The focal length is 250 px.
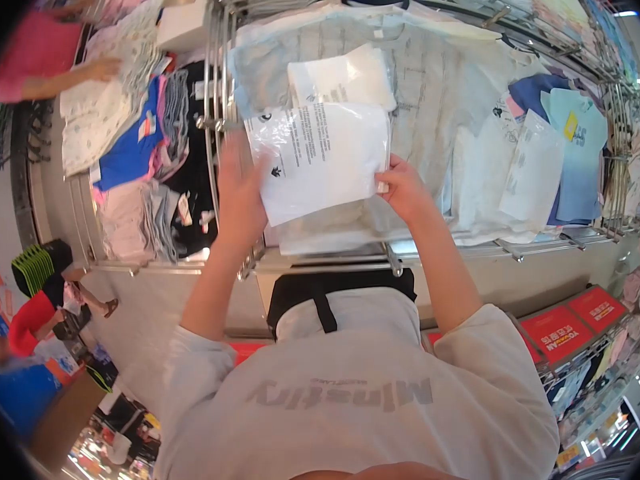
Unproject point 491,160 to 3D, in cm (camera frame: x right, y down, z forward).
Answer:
(47.8, -22.1, 53.9)

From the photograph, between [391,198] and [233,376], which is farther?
[391,198]

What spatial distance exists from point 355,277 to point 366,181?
0.982 feet

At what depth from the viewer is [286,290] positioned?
0.711 m

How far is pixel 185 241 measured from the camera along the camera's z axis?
61.0 centimetres

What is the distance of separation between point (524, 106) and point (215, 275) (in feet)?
2.893

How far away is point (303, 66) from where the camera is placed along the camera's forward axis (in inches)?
19.26

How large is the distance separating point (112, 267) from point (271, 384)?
778 millimetres

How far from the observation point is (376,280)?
0.612 metres

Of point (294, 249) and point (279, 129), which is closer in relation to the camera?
point (279, 129)

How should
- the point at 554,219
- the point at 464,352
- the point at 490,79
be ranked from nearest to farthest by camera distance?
the point at 464,352, the point at 490,79, the point at 554,219

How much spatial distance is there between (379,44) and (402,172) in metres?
0.353

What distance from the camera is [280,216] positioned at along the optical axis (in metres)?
0.369

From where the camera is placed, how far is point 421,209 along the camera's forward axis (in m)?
0.394

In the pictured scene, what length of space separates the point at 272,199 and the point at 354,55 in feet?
1.356

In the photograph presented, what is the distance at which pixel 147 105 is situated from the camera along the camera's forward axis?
0.456 metres

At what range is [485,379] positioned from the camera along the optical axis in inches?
8.09

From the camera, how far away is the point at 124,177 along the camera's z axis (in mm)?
576

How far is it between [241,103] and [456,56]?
554mm

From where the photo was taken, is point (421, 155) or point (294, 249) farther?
point (294, 249)

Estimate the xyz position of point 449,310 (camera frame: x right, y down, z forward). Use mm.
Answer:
(231, 128, 386)

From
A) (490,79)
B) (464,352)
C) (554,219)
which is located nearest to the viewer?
(464,352)

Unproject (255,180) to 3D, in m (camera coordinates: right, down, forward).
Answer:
(-0.093, -0.085, 0.336)
